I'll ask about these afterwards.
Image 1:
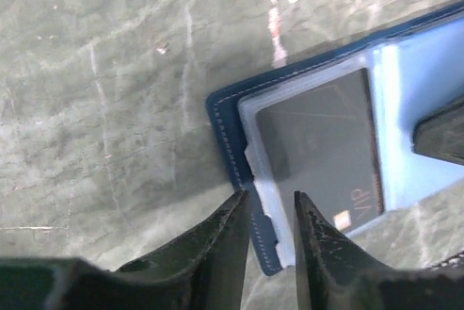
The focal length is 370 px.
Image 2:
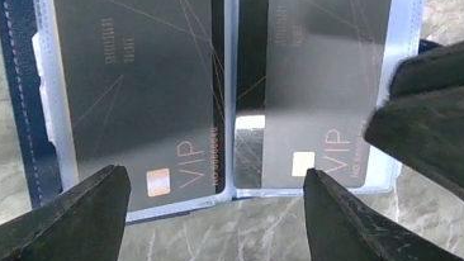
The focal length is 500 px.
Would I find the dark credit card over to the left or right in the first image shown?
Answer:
Right
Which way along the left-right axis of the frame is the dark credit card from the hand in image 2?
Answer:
Left
